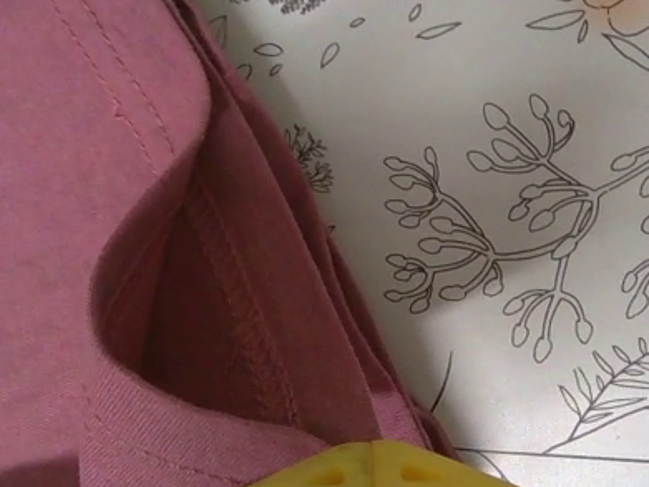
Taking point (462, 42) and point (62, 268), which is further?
point (62, 268)

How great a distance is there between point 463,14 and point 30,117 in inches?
4.11

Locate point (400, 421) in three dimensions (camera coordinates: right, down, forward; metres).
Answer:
(0.017, 0.038, 0.140)

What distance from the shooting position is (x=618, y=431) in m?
0.129

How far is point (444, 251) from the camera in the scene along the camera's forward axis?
0.449 ft

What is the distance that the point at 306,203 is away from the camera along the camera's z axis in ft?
0.454

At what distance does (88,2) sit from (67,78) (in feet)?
0.060

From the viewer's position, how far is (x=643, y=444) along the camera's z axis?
0.128 meters

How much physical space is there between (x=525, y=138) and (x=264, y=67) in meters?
0.059

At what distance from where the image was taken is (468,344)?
0.137 meters

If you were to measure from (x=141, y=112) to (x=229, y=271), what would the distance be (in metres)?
0.043

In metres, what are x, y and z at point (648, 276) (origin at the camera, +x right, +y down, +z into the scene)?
(0.064, 0.007, 0.124)

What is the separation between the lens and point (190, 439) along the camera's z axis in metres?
0.104

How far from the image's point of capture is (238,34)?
0.477 ft

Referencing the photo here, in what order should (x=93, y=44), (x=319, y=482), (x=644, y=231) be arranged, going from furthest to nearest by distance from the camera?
(x=93, y=44)
(x=644, y=231)
(x=319, y=482)

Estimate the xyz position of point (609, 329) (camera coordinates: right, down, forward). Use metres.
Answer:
(0.057, 0.017, 0.127)

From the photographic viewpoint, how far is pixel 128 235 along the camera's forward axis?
125mm

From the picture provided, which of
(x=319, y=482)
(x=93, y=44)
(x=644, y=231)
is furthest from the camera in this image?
(x=93, y=44)

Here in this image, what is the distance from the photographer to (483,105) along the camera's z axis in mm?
130

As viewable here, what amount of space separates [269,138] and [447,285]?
49 millimetres

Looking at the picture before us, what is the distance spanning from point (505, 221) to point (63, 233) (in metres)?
0.103

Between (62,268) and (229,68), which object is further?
(62,268)
